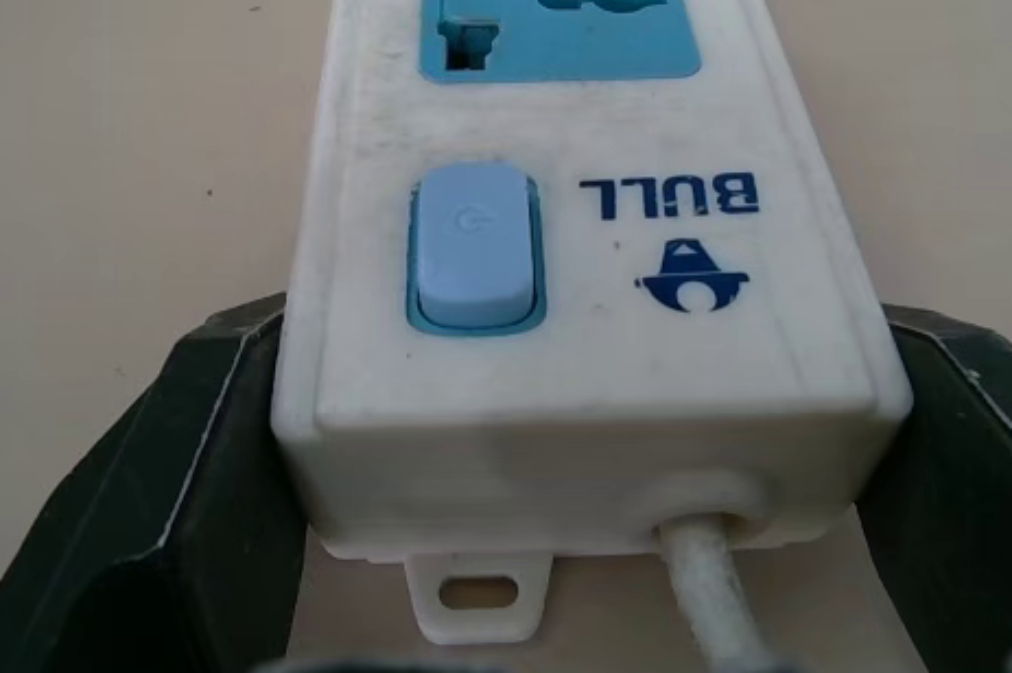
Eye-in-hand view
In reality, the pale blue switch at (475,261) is 0.010 m wide.
